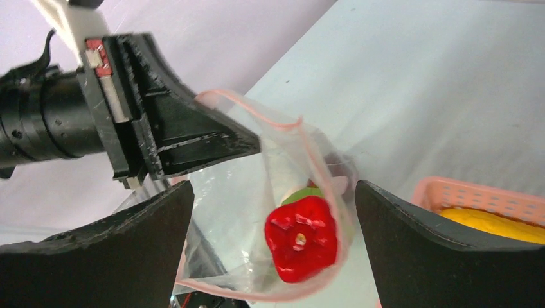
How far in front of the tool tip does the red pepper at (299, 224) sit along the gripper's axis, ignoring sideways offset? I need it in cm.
~3.2cm
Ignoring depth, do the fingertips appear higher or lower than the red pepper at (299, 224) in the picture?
Higher
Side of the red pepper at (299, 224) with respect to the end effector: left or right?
Right
